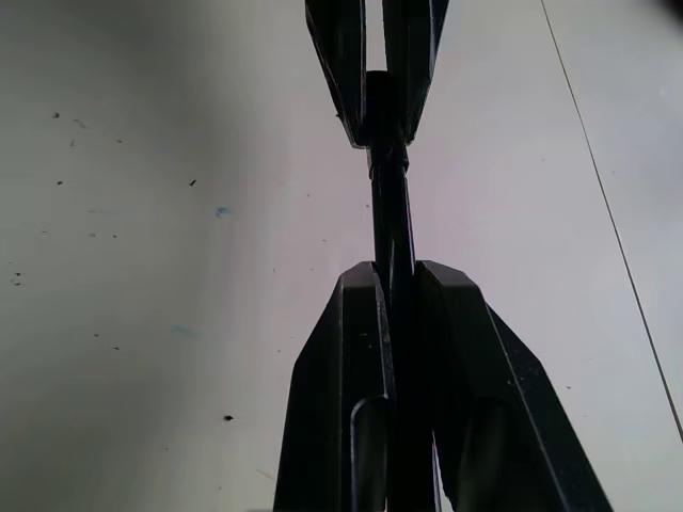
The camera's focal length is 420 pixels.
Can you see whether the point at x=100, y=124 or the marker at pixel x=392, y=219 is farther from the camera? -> point at x=100, y=124
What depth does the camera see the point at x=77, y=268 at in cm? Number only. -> 11.0
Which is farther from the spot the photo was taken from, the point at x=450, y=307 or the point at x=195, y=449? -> point at x=195, y=449
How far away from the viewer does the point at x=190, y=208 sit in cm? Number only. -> 12.9
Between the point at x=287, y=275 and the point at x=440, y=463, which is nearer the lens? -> point at x=440, y=463
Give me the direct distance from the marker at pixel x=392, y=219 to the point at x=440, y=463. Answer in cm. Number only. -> 5.0
